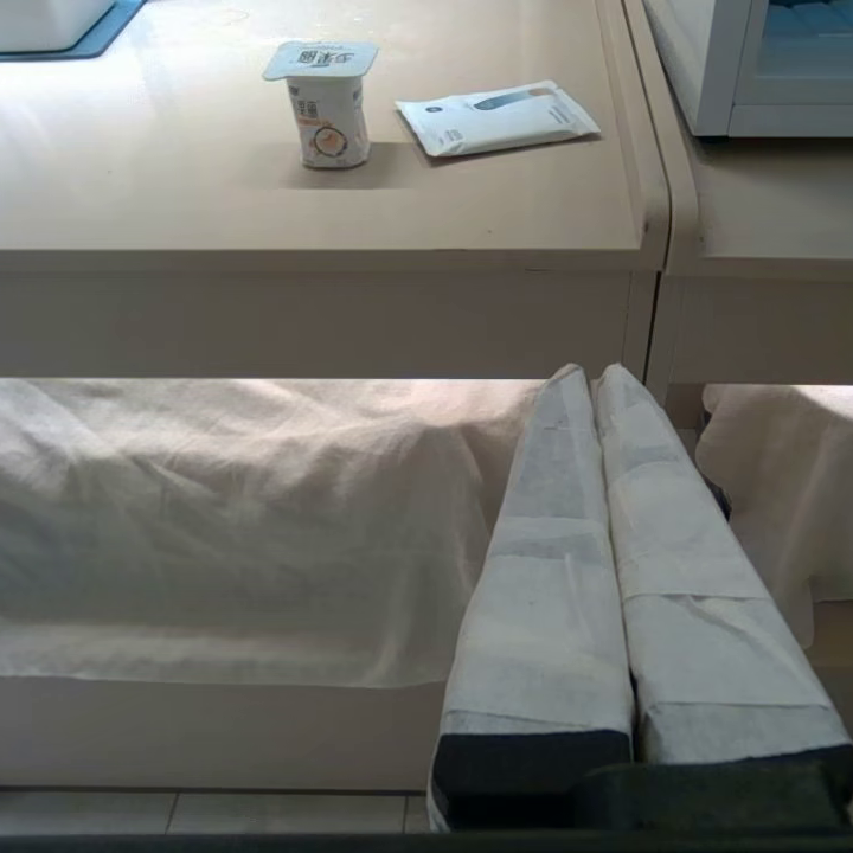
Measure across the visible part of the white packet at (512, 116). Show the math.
Actual span ~ 12.2 cm
Endpoints: (414, 131), (582, 107)
Span in pixels = sqrt((582 - 414)**2 + (131 - 107)**2) = 170 px
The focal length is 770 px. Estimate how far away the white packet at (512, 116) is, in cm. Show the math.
Distance = focal length * actual span / span in pixels = 770 * 12.2 / 170 = 55.3 cm
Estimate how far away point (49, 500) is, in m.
0.78
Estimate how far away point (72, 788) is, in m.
1.06
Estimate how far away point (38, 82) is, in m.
0.61
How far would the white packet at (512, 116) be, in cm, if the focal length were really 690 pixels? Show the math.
Distance = focal length * actual span / span in pixels = 690 * 12.2 / 170 = 49.5 cm
